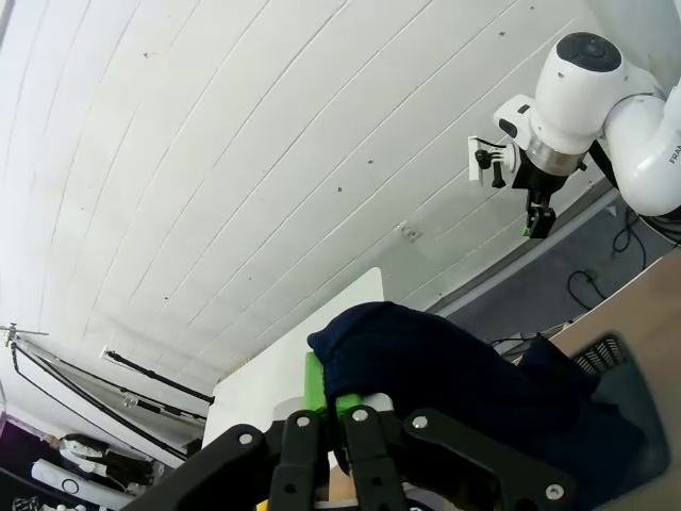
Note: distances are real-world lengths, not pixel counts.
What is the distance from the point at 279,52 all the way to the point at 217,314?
149.6cm

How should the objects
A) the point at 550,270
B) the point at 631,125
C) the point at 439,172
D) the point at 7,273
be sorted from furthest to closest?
the point at 7,273 > the point at 550,270 > the point at 439,172 > the point at 631,125

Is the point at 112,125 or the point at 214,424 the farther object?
the point at 214,424

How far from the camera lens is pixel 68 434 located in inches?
178.69

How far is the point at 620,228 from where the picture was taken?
1405 mm

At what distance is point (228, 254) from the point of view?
5.944ft

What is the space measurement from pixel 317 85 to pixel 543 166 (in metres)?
1.019

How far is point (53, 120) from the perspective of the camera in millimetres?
1268

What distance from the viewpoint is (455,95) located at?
4.176 ft

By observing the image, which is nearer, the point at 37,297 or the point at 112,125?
the point at 112,125

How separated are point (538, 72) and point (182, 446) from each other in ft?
13.206

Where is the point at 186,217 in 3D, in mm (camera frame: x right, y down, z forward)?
(-699, -185, 1654)

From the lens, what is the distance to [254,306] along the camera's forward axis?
2075 mm

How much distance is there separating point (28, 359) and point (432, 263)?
11.262ft

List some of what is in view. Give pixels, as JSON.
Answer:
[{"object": "navy cloth", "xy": [446, 374]}]

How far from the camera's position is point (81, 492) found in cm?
434.4

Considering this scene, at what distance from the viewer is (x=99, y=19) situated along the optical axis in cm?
100.8

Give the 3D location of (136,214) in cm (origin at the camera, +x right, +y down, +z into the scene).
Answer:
(-96.2, -20.7, 163.9)
